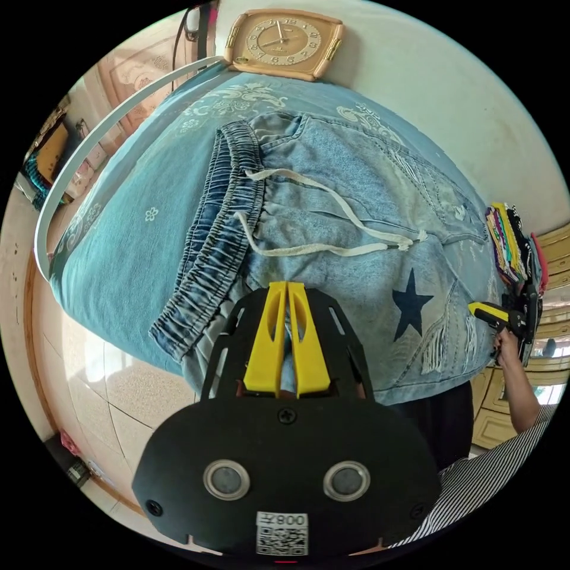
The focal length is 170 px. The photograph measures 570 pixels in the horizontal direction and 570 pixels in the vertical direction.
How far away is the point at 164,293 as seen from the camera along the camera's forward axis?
18.5 centimetres

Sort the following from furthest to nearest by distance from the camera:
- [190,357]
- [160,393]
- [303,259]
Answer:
1. [160,393]
2. [303,259]
3. [190,357]

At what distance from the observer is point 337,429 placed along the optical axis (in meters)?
0.042

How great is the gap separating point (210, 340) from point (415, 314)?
1.098 ft

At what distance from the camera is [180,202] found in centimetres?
20.1

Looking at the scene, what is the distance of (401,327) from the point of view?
248mm

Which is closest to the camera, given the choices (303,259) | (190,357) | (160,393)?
(190,357)

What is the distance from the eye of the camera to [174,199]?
20.1 centimetres

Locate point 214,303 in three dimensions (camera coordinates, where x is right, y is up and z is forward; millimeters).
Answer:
(-81, -17, 174)

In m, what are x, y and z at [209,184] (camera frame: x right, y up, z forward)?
(-0.116, 0.154, 0.205)

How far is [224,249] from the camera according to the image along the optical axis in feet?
0.613

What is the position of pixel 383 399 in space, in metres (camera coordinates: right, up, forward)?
(0.173, -0.201, 0.229)

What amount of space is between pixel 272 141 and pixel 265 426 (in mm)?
348

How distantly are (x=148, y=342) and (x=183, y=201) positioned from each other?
0.695 feet

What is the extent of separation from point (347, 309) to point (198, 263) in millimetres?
207

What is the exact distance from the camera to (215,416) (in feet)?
0.147

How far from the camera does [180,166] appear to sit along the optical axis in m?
0.208

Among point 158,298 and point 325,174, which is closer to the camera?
point 158,298

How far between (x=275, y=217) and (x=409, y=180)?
39.1 cm

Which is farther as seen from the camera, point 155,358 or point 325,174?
point 325,174

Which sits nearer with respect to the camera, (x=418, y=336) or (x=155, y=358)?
(x=155, y=358)

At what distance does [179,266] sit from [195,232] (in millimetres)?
49

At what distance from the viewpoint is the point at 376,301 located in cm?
23.7
